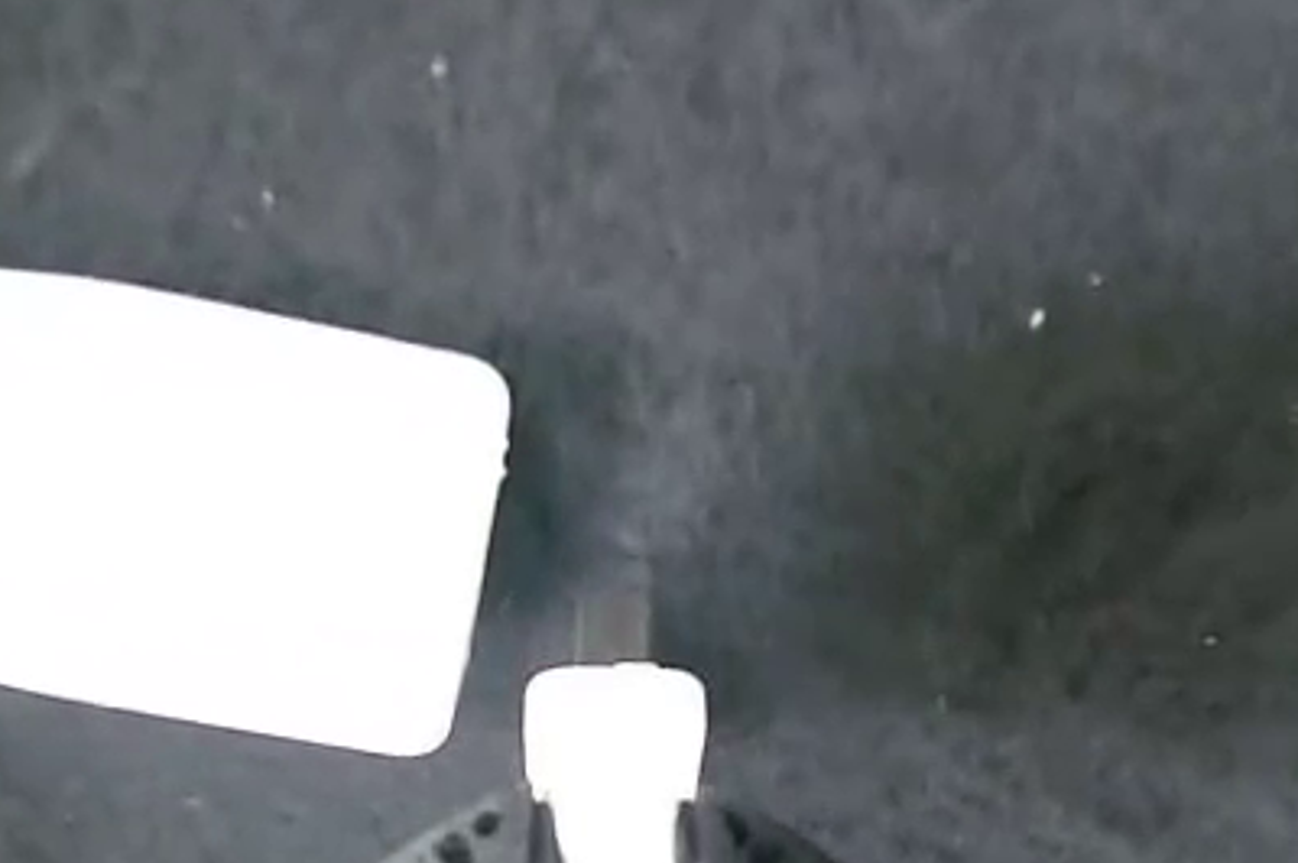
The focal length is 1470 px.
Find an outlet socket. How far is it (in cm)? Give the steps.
Position in the image: (137, 510)
Opposite edges: (71, 698), (151, 290)
Size in pixels = √((151 - 71)² + (698 - 290)²) = 416 px
Actual size ≈ 3.3 cm
Depth = focal length × actual size / size in pixels = 1470 × 3.3 / 416 = 11.7 cm
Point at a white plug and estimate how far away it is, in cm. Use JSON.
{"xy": [614, 747], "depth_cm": 12.2}
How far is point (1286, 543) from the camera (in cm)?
12.5
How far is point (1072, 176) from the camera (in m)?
0.106
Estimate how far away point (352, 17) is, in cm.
10.1
